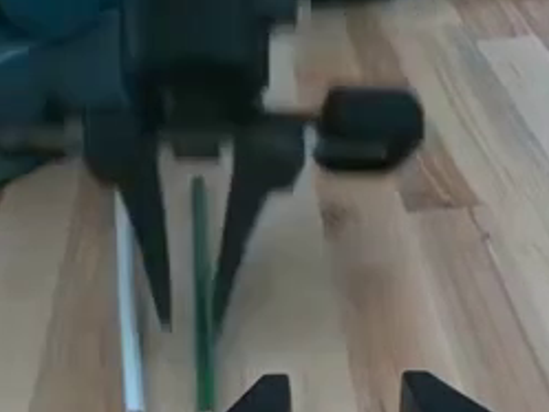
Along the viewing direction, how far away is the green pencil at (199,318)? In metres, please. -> 0.324 metres
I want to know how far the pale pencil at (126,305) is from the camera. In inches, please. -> 13.1 inches
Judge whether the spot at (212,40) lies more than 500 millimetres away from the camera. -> No
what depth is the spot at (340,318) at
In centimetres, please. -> 32.0 centimetres
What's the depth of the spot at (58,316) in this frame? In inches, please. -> 13.1 inches
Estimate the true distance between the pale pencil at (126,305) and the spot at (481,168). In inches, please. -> 8.2 inches
